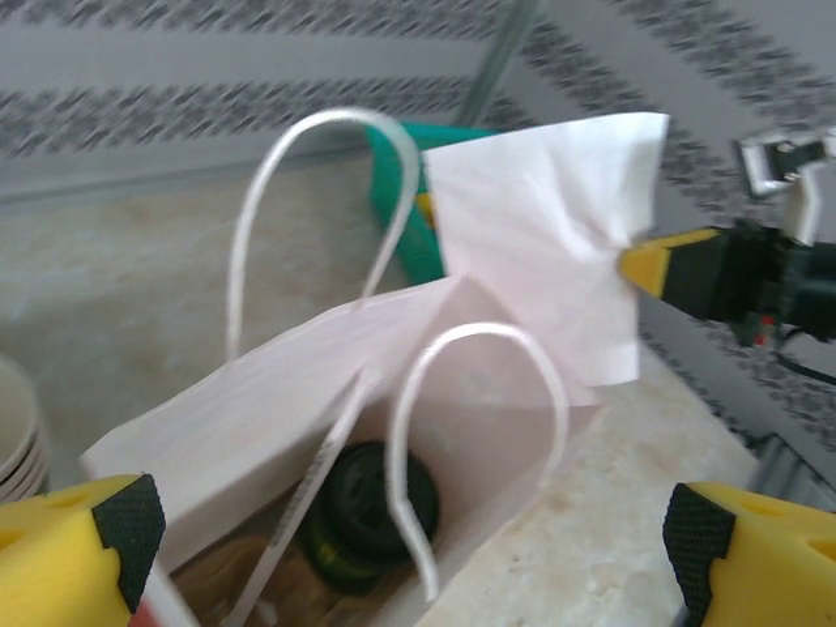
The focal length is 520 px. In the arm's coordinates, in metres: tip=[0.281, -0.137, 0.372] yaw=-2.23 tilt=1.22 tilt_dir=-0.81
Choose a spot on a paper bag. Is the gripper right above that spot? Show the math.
Paper bag: at (230, 443)
Going straight down, the gripper lands: below the picture
Gap right in the picture ≈ -0.032 m
Gap up in the picture ≈ 0.094 m
Picture right, in the arm's axes = (cos(yaw), sin(yaw)) = (cos(-2.23), sin(-2.23)) = (-0.612, -0.790)
Picture up, in the arm's axes = (-sin(yaw), cos(yaw)) = (0.790, -0.612)
Move = gap right * picture right + gap up * picture up = -0.032 * (-0.612, -0.790) + 0.094 * (0.790, -0.612) = (0.094, -0.032) m
Target = tip + move = (0.281, -0.137) + (0.094, -0.032) = (0.375, -0.169) m
Distance to move = sqrt(0.094^2 + (-0.032)^2) = 0.099 m
Lined up (within 0.02 m)? 0.099 >= 0.02, so no
